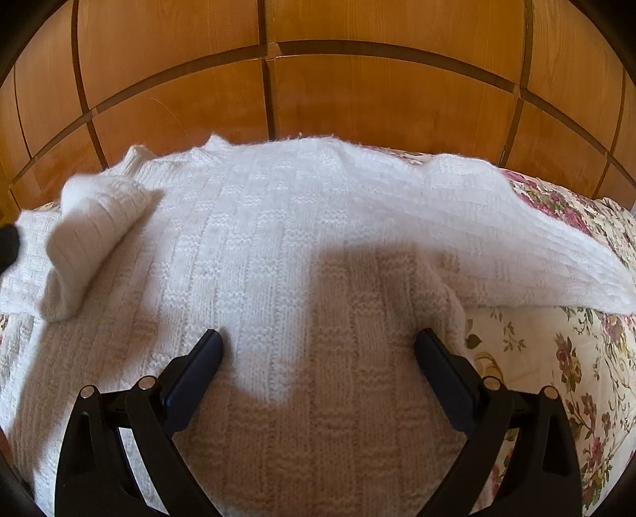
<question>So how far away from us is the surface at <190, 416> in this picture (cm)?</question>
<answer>6.7</answer>
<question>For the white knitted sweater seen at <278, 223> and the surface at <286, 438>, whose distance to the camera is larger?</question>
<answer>white knitted sweater seen at <278, 223></answer>
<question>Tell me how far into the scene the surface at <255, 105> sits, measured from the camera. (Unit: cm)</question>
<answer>28.2</answer>
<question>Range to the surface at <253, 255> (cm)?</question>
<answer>12.8</answer>
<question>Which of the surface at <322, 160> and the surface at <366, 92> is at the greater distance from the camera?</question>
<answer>surface at <366, 92></answer>
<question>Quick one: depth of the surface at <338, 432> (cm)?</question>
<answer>7.5</answer>
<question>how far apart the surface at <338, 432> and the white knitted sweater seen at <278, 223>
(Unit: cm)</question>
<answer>11.4</answer>
